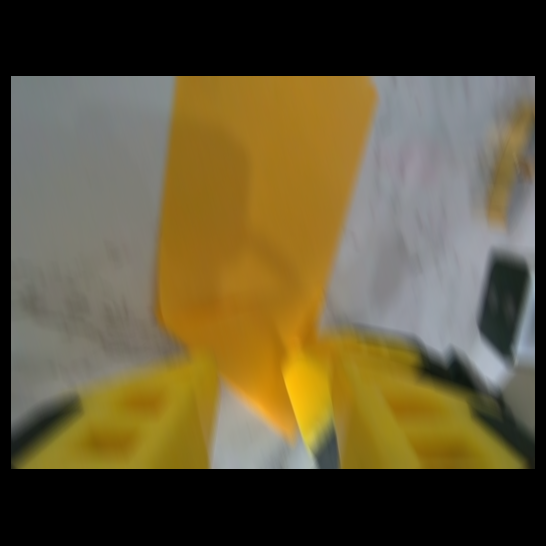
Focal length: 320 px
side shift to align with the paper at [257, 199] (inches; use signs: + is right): -0.3
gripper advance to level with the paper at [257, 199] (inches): 2.0
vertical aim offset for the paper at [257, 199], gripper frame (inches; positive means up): 1.4
